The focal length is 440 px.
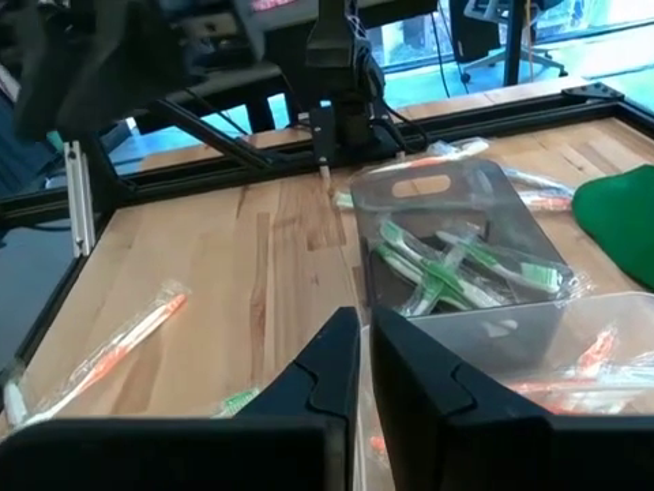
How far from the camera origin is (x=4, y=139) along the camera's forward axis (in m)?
2.633

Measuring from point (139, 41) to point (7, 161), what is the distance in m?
3.025

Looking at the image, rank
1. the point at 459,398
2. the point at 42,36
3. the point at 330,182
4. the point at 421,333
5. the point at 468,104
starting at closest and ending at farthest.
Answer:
the point at 459,398, the point at 421,333, the point at 42,36, the point at 330,182, the point at 468,104

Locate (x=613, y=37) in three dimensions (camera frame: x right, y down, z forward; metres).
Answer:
(2.227, -1.614, 3.374)

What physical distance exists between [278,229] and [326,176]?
121 mm

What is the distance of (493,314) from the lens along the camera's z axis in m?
0.269

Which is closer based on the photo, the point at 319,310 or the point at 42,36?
the point at 42,36

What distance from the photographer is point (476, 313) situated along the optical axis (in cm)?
26.8

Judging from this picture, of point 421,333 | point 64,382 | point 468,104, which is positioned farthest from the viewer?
point 468,104

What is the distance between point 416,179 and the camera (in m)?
0.447

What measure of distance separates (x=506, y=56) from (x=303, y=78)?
6.925ft

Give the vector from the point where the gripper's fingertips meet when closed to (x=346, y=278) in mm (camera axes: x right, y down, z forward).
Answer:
(9, 15, 326)

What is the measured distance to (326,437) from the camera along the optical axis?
0.111 feet

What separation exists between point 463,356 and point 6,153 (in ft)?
10.363

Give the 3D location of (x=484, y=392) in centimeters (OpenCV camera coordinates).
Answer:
(2.3, 2.1, 6.3)

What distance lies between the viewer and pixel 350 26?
20.65 inches

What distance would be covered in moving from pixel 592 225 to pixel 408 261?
187 millimetres

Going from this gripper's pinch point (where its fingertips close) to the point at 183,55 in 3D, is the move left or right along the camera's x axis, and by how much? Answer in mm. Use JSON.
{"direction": "left", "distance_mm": 93}

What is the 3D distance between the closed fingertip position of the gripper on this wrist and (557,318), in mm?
208

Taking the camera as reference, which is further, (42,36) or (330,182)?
(330,182)

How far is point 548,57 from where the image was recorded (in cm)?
326.3

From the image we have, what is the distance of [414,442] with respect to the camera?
0.224ft

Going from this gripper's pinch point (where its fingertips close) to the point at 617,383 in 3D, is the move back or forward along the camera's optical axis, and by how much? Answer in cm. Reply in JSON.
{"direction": "forward", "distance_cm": 11.6}

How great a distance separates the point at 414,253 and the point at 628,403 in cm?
21.7

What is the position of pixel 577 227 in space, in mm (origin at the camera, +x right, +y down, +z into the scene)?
(253, -19, 442)

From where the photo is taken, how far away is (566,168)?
52.9 cm

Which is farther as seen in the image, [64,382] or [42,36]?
[64,382]
